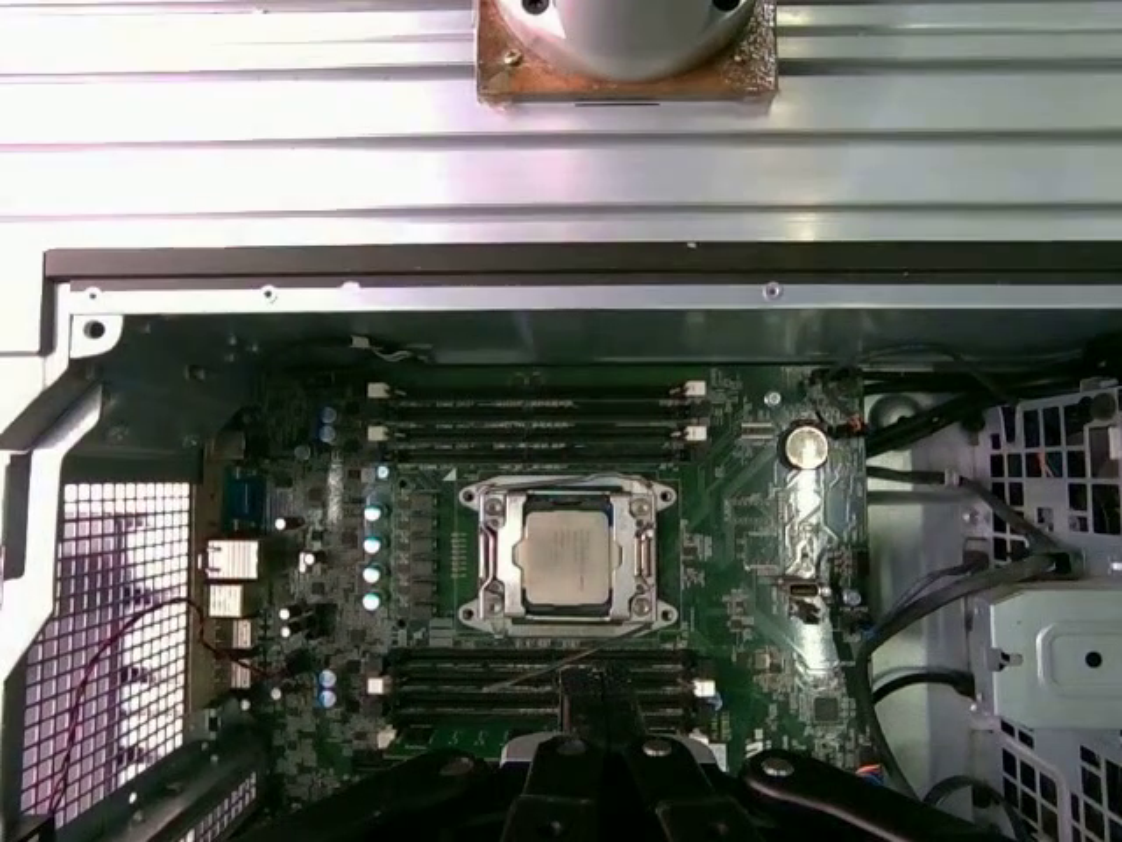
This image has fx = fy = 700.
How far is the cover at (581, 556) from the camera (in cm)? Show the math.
Physical size ≈ 8.2 cm
Edges: (479, 556), (654, 556)
Size in pixels = 654 - 479 = 175 px
Depth = focal length × physical size / size in pixels = 700 × 8.2 / 175 = 32.8 cm
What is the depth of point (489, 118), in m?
0.370
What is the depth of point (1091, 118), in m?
0.361
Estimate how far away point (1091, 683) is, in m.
0.244
